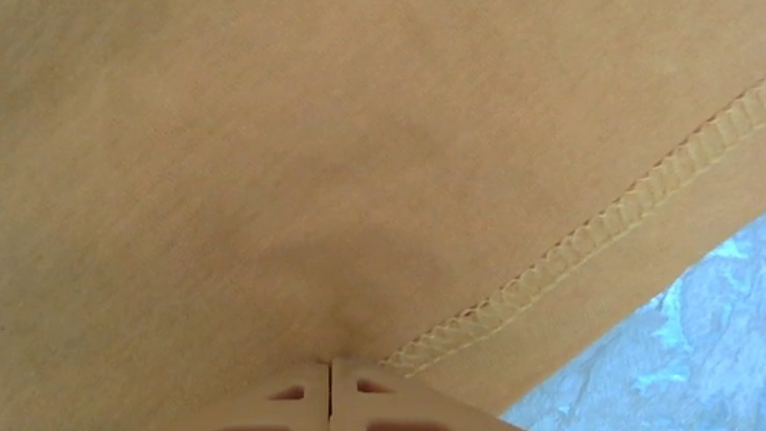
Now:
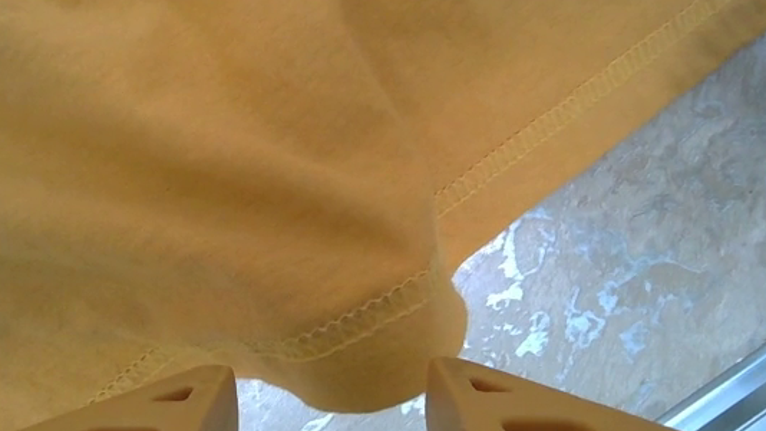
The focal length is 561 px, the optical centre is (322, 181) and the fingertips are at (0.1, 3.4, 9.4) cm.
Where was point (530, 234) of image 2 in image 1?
[708, 283]
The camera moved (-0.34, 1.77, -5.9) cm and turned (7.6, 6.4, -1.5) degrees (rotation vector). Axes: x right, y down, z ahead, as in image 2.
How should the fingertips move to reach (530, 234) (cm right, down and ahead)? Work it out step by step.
Same point in image 1: (708, 283)
Lens distortion: small
Without the rotation = (708, 283) rotated by (-7.6, -6.4, 1.5) degrees = (629, 362)
Shift in y = 362 − 234 = 128 px
Pixels from centre = 362 − 181 = 181 px
Depth = (focal length × move down − pixels from centre × move ahead) / shift = (561 × 1.77 − 181 × (-5.9)) / 128 = (992.97 − (-1067.9)) / 128 = 2060.87 / 128 = 16.1 cm
Right of the camera = (x − centre x) × depth / focal length = (530 − 322) × 16.1 / 561 = 6.0 cm
Down from the camera = (y − centre y) × depth / focal length = (234 − 181) × 16.1 / 561 = 1.5 cm
From the fingertips = (right, down, depth) − fingertips = (6.0, 1.5, 16.1) − (0.1, 3.4, 9.4) = (5.9, -1.9, 6.7) cm
Between the fingers? no
